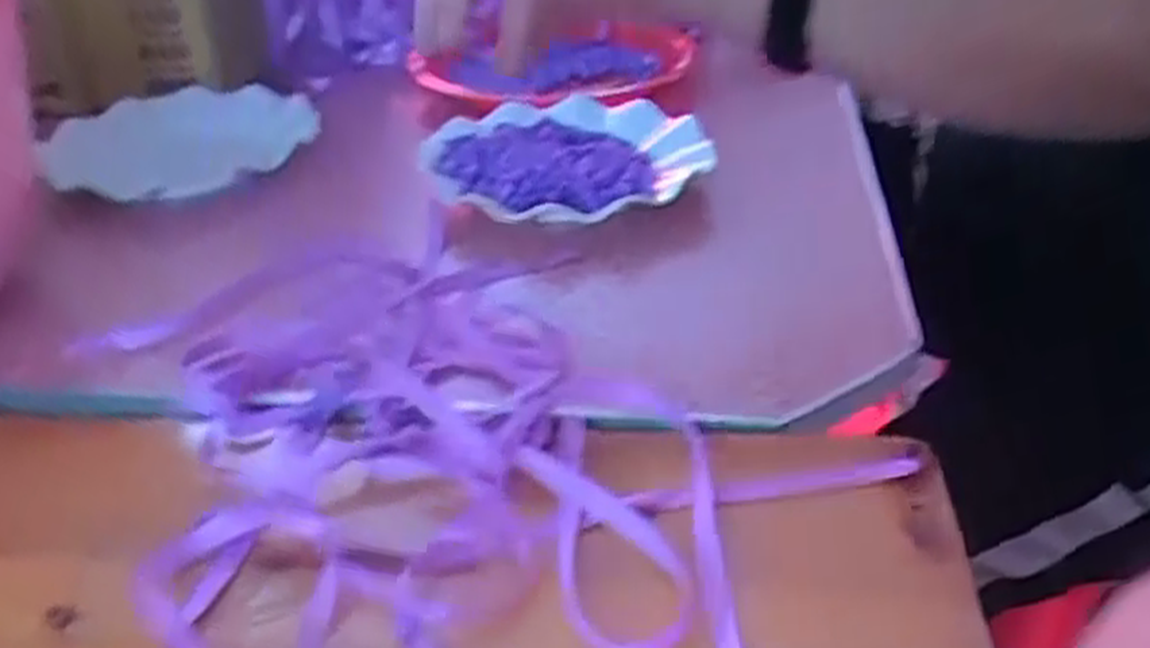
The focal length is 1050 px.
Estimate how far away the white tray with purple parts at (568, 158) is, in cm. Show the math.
Endpoints: (421, 158), (716, 158)
Actual size ~ 19.5 cm
Apparent size = 716 - 421 = 295 px
Depth = focal length * actual size / apparent size = 1050 * 19.5 / 295 = 69.4 cm
